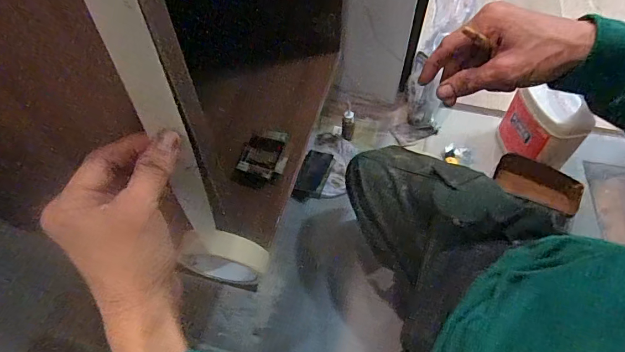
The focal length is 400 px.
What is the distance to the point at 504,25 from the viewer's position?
1.105ft

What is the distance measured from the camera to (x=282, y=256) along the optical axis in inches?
33.40

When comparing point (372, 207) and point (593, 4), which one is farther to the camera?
point (593, 4)

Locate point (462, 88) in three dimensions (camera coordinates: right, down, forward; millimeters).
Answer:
(139, -81, 367)

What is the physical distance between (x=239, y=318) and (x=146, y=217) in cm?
60.3

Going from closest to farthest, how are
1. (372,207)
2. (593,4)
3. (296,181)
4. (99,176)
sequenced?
(99,176) → (372,207) → (296,181) → (593,4)

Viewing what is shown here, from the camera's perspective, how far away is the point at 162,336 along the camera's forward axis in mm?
240

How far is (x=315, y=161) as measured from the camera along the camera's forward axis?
0.982 meters

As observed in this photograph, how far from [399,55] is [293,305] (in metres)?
0.645

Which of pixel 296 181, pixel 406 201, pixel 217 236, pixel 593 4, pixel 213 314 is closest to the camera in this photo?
pixel 217 236

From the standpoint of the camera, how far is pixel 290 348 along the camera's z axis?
2.496 ft

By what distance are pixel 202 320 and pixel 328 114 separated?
23.86 inches

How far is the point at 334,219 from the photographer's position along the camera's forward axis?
912 mm

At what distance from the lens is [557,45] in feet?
1.072

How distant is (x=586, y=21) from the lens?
33.8 cm

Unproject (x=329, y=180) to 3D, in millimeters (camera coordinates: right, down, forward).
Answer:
(41, 10, 965)

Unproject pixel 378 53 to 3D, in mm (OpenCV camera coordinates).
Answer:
(162, -300, 975)

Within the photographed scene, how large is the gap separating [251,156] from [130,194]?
17.99 inches

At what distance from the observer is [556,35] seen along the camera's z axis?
0.329 metres

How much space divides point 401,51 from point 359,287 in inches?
22.71

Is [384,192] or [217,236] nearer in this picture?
[217,236]

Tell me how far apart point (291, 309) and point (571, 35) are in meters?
0.659

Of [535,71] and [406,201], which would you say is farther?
[406,201]
